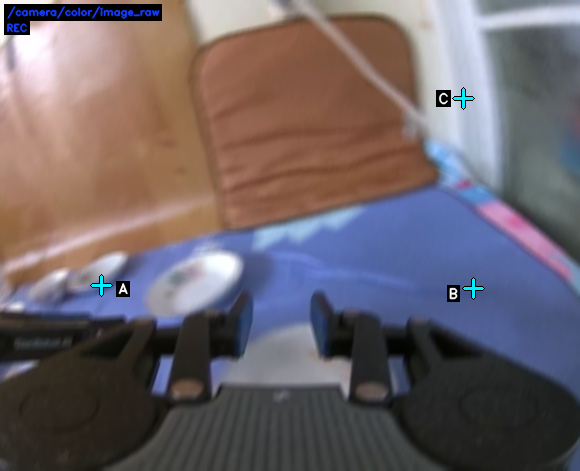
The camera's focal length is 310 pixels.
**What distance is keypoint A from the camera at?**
424 mm

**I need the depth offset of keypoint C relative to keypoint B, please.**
230 mm

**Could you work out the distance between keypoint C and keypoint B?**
404 mm

